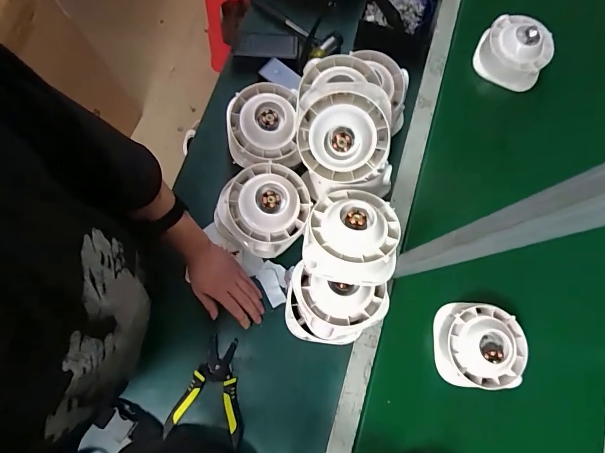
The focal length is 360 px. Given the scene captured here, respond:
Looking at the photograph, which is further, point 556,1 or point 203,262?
point 556,1

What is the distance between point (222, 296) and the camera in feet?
1.907

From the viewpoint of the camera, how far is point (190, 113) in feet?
4.876

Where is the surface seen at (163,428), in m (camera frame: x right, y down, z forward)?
(-0.214, 0.310, 0.555)

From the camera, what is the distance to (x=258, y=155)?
59.5cm

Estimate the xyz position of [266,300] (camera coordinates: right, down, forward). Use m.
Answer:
(-0.061, 0.126, 0.620)

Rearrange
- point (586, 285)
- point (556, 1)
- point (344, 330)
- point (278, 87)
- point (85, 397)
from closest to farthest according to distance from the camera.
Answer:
point (85, 397) < point (344, 330) < point (278, 87) < point (586, 285) < point (556, 1)

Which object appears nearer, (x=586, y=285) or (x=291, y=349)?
(x=291, y=349)

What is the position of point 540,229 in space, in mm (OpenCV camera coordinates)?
(164, 2, 250)

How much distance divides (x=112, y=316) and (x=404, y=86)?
55.3cm

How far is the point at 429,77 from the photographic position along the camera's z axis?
2.384 ft

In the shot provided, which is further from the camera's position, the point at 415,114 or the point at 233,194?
the point at 415,114

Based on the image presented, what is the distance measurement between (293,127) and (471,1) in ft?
4.778

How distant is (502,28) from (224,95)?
56.4cm

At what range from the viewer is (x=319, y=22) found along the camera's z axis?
715mm

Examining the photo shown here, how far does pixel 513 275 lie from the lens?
0.746 meters

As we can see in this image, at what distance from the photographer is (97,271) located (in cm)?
33.9

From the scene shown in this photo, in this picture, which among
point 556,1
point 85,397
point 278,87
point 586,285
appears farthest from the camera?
point 556,1

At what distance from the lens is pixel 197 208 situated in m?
0.704

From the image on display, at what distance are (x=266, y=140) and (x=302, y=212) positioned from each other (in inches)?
5.18

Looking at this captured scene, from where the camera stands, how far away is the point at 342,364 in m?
0.615

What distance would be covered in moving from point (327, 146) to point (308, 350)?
0.339 m

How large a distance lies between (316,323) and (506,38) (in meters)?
0.659
